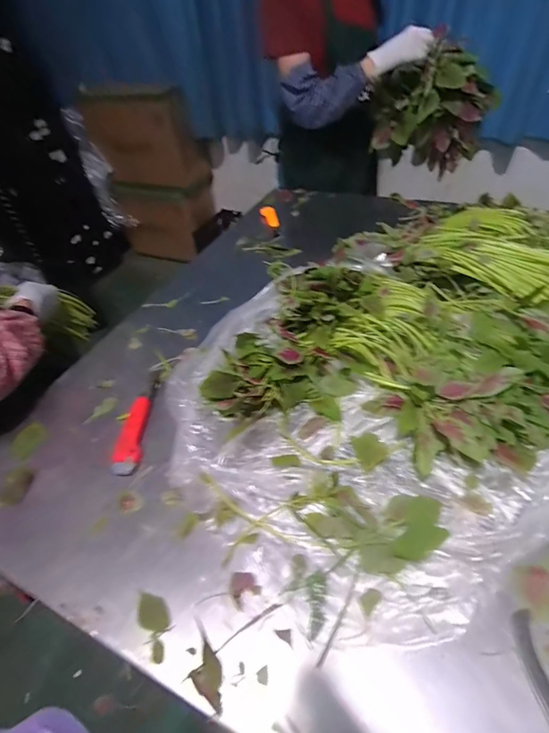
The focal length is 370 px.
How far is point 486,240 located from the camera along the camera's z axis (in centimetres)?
75.6

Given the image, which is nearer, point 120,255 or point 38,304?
point 38,304

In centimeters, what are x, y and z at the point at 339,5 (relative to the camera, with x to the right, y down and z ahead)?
(16.0, -88.4, 90.1)

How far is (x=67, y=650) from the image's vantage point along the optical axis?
1016 mm

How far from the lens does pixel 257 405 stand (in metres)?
0.589

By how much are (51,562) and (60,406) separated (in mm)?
255

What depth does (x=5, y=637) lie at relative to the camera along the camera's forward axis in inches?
40.32

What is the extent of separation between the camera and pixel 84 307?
811mm

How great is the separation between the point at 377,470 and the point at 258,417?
19.5cm

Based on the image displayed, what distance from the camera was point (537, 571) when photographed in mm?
404

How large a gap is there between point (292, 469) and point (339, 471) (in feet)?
0.228

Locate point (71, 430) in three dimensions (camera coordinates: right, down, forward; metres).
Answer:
(-0.338, 0.106, 0.611)

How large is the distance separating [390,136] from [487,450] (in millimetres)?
938

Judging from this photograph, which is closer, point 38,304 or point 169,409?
point 169,409

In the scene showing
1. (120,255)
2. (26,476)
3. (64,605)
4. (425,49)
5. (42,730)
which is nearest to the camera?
(42,730)

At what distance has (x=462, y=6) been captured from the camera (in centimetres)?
130.8

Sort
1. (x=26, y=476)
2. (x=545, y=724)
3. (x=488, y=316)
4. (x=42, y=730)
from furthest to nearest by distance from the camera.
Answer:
(x=488, y=316) > (x=26, y=476) > (x=545, y=724) > (x=42, y=730)

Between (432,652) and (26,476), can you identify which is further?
(26,476)

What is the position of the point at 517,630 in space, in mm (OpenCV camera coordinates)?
(250, 271, 377)

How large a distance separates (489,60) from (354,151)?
73.4 centimetres

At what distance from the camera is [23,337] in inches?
24.10

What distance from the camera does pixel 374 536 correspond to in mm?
435

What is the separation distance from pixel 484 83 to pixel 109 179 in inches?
58.53
